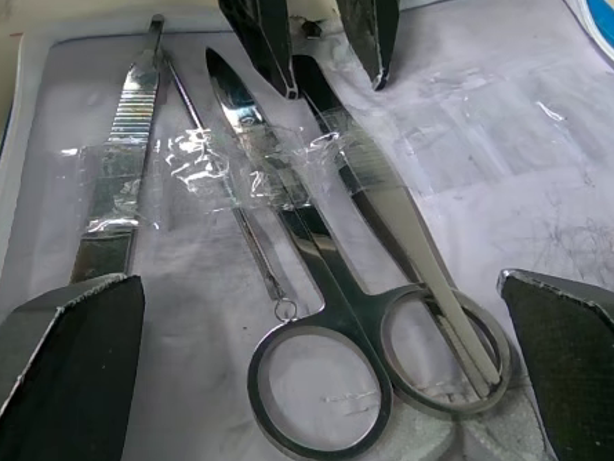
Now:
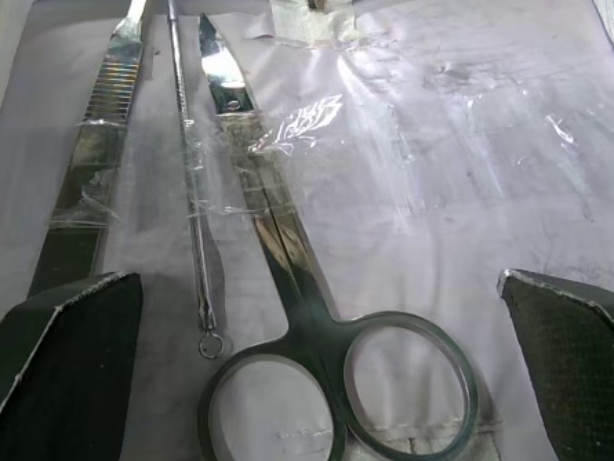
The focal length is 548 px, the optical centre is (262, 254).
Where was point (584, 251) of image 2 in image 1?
[588, 218]
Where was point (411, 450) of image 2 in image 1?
[451, 403]
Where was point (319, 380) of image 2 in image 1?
[360, 346]
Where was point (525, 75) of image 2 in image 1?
[511, 71]
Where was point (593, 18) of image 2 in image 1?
[568, 16]
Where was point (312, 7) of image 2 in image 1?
[309, 36]
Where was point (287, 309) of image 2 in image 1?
[321, 287]
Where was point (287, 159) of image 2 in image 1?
[303, 161]
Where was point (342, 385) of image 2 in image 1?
[381, 351]
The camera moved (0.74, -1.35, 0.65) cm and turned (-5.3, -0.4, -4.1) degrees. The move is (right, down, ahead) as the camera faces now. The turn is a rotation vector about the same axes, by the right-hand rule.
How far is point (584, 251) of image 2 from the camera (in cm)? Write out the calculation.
In image 1: (588, 218)
Lens distortion: small
Corrected for the turn = (588, 218) rotated by (5.3, 0.4, 4.1) degrees = (600, 190)
Disparity in y = 190 - 251 = -61 px
Pixels from centre = 190 - 254 = -64 px
Depth = (focal length * move down - pixels from centre * move ahead) / disparity = (548 * (-1.35) - (-64) * 0.65) / (-61) = (-739.8 - (-41.6)) / (-61) = -698.2 / (-61) = 11.4 cm
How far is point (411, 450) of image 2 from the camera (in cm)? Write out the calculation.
In image 1: (451, 403)
Lens distortion: small
Corrected for the turn = (451, 403) rotated by (5.3, 0.4, 4.1) degrees = (442, 363)
Disparity in y = 363 - 450 = -87 px
Pixels from centre = 363 - 254 = 109 px
Depth = (focal length * move down - pixels from centre * move ahead) / disparity = (548 * (-1.35) - 109 * 0.65) / (-87) = (-739.8 - 70.85) / (-87) = -810.65 / (-87) = 9.3 cm
